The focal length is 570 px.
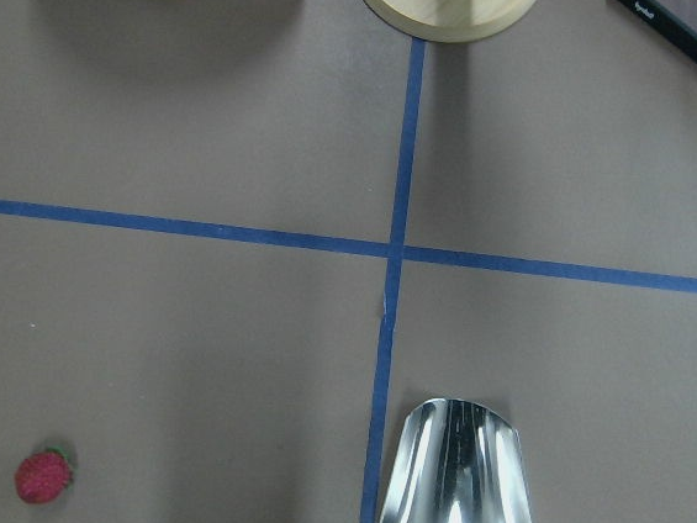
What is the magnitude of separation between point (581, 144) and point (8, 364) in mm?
431

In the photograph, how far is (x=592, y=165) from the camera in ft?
1.348

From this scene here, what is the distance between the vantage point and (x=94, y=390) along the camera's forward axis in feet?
1.270

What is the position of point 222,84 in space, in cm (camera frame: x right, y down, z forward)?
(-9.3, -13.1, 42.0)

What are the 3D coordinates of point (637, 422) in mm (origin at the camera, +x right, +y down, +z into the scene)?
(194, 108, 385)

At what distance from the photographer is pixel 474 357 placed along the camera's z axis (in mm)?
391

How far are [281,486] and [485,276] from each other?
198 millimetres

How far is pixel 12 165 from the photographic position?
1.346ft

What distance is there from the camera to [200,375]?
0.389 metres

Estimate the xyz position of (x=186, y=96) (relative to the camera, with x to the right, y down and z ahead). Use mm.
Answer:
(-119, -121, 418)

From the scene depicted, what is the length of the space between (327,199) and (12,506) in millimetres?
295

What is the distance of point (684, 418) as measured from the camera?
0.385 metres

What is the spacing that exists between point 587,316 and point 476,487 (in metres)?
0.139

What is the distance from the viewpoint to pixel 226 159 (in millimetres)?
411

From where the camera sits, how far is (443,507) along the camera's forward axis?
14.32 inches

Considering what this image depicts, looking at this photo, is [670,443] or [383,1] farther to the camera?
[383,1]

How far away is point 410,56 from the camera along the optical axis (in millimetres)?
423

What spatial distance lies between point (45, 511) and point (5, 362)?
10.3cm

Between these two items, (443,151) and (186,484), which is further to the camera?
(443,151)

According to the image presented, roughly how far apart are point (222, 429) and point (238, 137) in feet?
0.675
